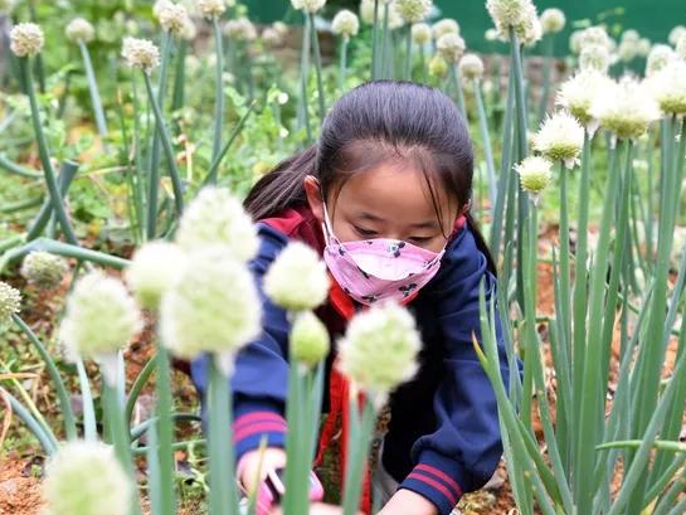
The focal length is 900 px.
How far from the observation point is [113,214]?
2229mm

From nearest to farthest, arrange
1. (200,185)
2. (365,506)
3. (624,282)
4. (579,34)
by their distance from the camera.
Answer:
(624,282) → (365,506) → (200,185) → (579,34)

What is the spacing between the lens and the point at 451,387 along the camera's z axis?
147cm

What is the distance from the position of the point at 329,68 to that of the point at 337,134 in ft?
8.23

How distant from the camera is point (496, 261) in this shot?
166cm

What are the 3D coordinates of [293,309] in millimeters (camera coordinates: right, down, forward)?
(-34, 35, 621)

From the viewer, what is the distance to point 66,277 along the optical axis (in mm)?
2019

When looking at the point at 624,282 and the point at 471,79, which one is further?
the point at 471,79

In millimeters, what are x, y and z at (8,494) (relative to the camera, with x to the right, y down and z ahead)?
(-474, 336, 1308)

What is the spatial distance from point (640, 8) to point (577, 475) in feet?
12.8

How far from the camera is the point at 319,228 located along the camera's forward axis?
152 cm

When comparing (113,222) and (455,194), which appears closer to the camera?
(455,194)

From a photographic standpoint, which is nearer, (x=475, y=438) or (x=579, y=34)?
(x=475, y=438)

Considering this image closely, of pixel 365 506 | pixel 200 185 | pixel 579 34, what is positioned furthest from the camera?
pixel 579 34

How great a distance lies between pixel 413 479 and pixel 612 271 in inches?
18.3

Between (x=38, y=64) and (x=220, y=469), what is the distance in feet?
6.80

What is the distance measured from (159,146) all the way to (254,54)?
204cm

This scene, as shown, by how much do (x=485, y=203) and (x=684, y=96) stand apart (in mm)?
2046

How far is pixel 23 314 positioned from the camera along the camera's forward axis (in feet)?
6.35

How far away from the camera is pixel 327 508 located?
39.8 inches

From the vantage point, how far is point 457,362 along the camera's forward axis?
146 cm

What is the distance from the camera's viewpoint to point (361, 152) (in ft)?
4.45

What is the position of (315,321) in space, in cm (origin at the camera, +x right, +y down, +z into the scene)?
(-2, 4, 62)
